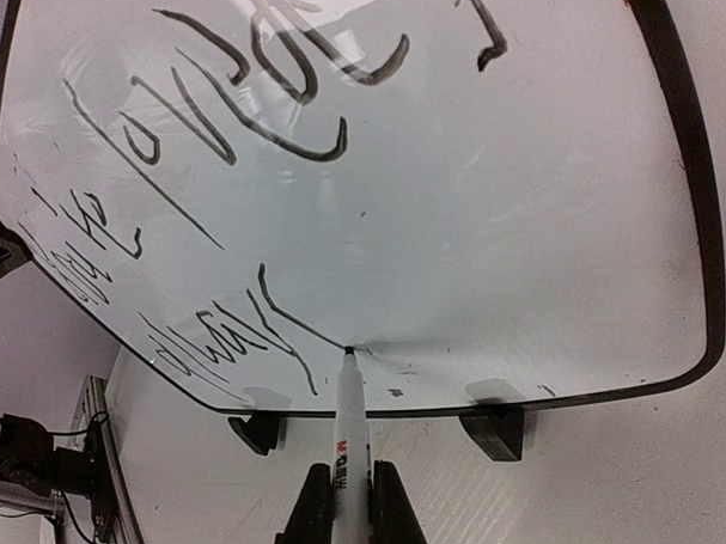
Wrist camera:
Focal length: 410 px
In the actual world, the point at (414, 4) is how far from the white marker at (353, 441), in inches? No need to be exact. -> roughly 4 inches
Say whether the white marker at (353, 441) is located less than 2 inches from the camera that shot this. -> no
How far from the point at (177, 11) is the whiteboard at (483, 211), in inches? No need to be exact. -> roughly 3 inches
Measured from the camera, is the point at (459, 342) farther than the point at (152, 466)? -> no
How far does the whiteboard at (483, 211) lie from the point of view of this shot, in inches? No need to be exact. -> roughly 3 inches
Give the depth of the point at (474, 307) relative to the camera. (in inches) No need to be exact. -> roughly 4 inches
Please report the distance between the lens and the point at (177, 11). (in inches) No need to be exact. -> roughly 3 inches
